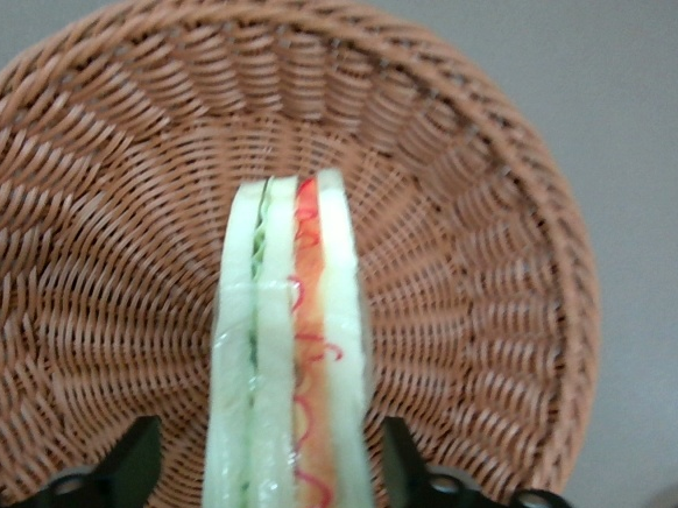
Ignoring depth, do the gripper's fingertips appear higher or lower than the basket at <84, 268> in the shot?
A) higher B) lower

B

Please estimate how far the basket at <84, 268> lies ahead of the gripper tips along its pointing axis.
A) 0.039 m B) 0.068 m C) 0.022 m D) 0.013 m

B

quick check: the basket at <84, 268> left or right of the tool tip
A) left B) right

A

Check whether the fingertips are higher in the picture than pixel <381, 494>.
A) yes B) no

A

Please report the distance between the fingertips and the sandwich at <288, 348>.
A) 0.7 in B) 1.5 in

B

